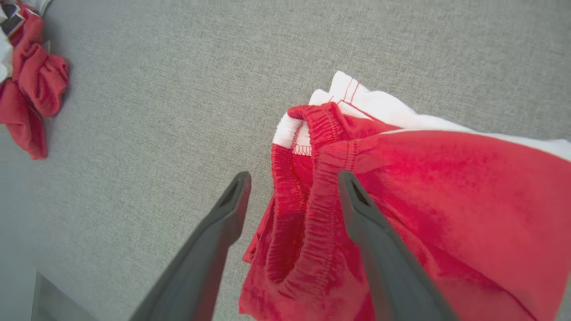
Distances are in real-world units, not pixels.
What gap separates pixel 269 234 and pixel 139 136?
150 millimetres

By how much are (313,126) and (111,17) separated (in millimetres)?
250

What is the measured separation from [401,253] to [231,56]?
7.10 inches

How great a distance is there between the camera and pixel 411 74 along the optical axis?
0.150 m

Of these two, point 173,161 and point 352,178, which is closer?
point 352,178

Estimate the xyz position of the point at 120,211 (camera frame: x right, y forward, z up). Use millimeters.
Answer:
(-155, 203, -48)

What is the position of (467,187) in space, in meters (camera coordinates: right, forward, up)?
(0.096, 0.113, -0.014)

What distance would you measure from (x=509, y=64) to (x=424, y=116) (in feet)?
0.231

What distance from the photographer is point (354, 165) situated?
4.82 inches

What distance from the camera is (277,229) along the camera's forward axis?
0.131 meters

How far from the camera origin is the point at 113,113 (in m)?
0.207

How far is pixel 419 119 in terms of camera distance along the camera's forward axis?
13.7 centimetres

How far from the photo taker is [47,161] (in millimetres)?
232

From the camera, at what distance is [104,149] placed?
0.209 m

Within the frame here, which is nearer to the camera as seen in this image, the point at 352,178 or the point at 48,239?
the point at 352,178

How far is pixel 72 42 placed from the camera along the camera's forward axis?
0.231m

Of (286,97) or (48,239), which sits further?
(48,239)

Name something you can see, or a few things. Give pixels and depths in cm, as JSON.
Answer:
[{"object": "garment", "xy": [446, 187], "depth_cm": 11.5}]
